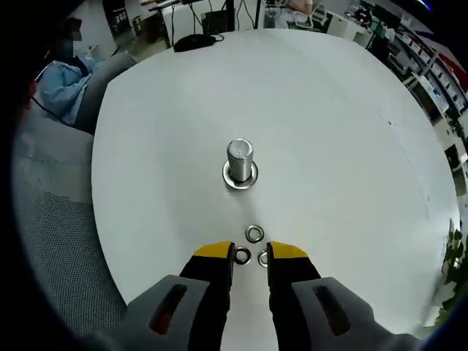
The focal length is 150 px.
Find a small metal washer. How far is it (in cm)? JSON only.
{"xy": [254, 227], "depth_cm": 15.2}
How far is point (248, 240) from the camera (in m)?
0.148
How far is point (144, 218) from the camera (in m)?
0.149
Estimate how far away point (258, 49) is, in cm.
28.2
